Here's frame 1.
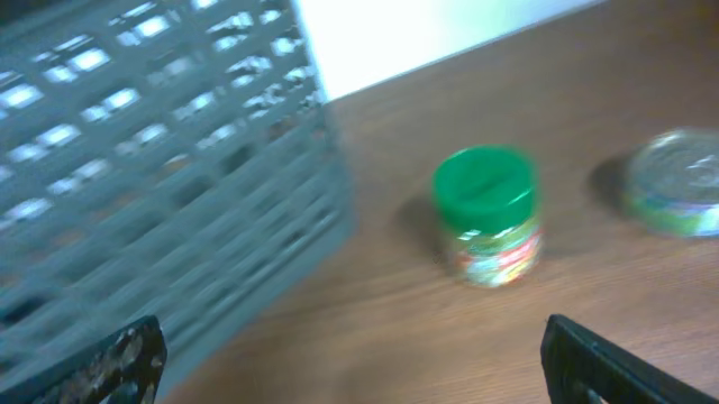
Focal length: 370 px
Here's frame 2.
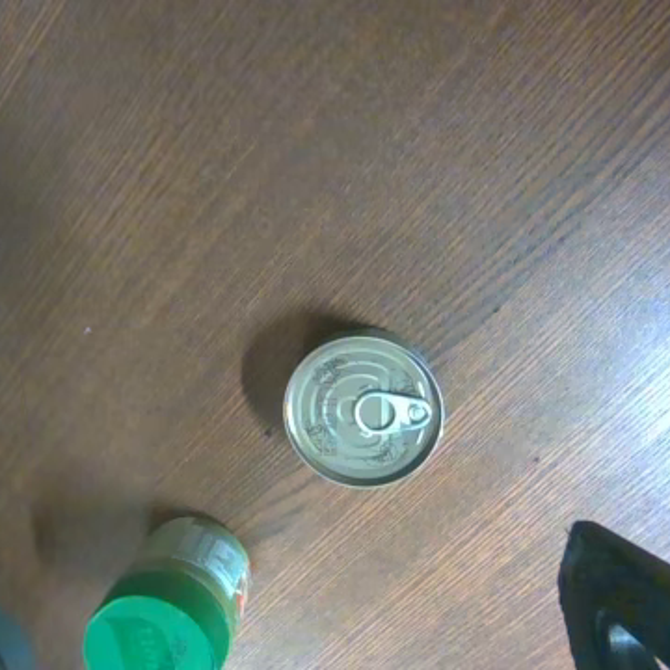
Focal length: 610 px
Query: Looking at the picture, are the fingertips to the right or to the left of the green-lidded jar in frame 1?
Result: left
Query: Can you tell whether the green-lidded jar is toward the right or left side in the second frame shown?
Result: left
